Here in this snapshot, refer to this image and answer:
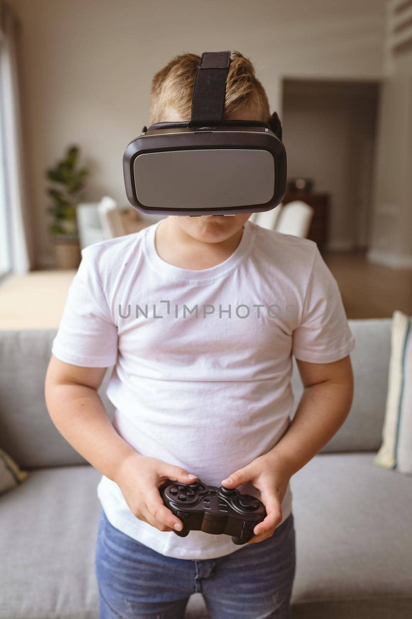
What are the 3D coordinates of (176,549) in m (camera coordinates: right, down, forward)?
(-0.04, 0.30, 0.65)

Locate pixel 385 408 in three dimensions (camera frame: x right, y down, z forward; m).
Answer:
(0.51, 0.28, 1.48)

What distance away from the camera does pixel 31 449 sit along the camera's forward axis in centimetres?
139

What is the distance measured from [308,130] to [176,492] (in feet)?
30.3

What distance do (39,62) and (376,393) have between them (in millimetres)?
6385

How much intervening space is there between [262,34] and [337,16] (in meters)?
0.99

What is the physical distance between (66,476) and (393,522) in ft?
2.70

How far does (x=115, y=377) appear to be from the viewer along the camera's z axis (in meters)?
0.73

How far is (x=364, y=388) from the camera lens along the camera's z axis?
1474mm

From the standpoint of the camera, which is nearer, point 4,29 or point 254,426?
point 254,426

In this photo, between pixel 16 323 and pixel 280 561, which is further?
pixel 16 323

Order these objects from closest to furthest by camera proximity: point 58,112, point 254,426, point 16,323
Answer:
1. point 254,426
2. point 16,323
3. point 58,112

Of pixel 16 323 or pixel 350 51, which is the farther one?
pixel 350 51

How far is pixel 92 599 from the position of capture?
1.00 m

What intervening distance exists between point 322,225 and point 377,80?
2573 millimetres

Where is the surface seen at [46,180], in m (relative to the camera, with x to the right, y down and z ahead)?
(-2.04, -1.64, 6.65)

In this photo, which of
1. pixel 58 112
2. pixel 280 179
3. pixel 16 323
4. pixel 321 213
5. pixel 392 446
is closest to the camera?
pixel 280 179

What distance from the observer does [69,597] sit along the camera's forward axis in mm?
1005

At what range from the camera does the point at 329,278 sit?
68cm

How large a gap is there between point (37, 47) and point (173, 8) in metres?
1.71

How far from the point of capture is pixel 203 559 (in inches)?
26.0

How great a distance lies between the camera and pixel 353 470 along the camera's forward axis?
4.64 ft

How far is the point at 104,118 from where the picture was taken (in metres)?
6.56
